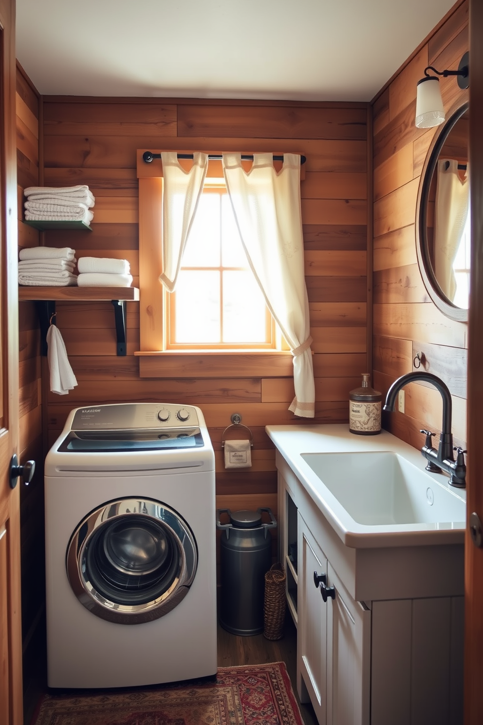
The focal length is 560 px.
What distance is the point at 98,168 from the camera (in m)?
2.62

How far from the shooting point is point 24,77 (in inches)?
93.0

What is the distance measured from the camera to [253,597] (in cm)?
251

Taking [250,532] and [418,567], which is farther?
[250,532]

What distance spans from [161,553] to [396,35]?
2120 mm

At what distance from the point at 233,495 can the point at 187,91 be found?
191cm

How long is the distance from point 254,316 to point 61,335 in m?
0.93

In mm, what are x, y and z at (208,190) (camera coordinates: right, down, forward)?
(-162, -835, 2727)

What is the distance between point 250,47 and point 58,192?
97 centimetres

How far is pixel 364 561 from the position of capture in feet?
4.51

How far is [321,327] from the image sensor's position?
2.73 m

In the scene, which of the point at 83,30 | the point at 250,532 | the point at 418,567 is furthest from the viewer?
the point at 250,532

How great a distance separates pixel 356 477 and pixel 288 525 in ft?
1.69

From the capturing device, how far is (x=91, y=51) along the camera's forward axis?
217 centimetres

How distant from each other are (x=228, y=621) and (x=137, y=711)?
0.61 meters

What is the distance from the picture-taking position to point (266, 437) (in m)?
2.74

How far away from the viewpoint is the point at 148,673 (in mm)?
2131

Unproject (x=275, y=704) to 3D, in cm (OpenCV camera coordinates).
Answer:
(13, 127, 207)

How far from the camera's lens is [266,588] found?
248 cm

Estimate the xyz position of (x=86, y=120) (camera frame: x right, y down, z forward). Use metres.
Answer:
(-0.72, -1.13, 2.60)

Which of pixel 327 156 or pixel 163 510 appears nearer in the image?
pixel 163 510

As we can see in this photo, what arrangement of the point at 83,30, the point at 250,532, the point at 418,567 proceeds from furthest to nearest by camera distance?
the point at 250,532
the point at 83,30
the point at 418,567

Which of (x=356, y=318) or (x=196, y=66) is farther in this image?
(x=356, y=318)
